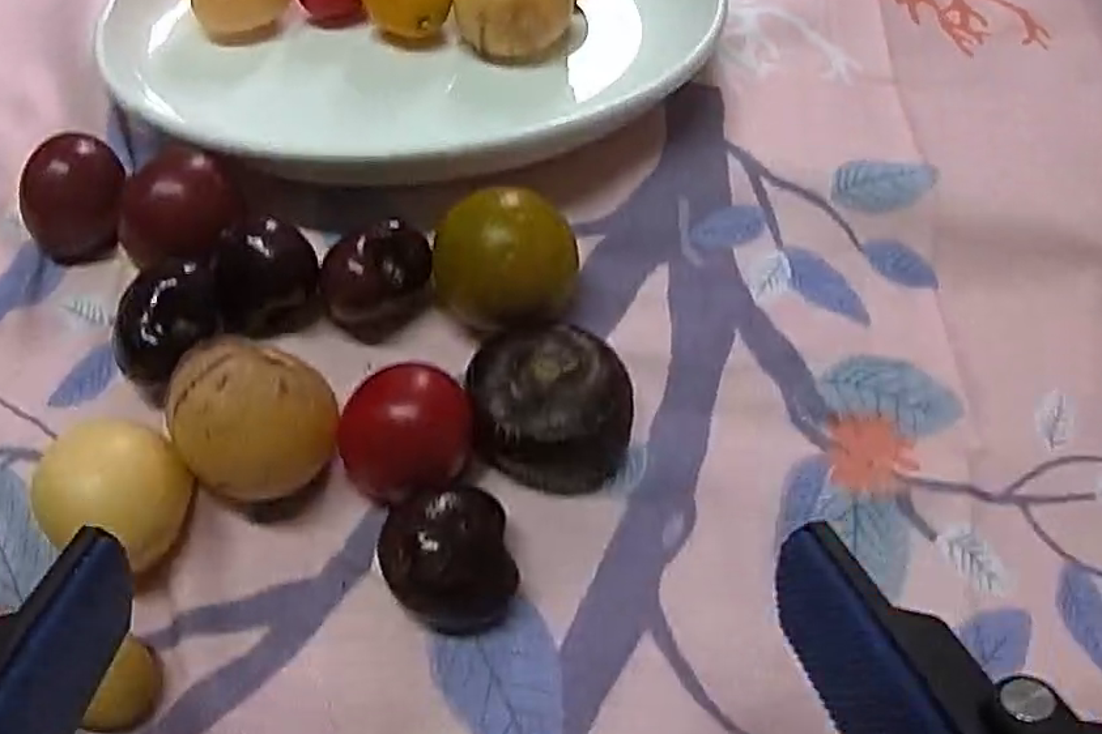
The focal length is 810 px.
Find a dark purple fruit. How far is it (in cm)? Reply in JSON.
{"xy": [451, 572], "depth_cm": 16.1}
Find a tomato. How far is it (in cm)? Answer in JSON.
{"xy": [407, 425], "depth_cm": 17.8}
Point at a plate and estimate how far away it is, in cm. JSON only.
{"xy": [306, 101], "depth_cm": 29.2}
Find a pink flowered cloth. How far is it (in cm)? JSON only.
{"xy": [937, 277], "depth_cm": 22.9}
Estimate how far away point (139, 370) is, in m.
0.198
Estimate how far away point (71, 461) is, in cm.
16.6
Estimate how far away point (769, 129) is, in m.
0.277
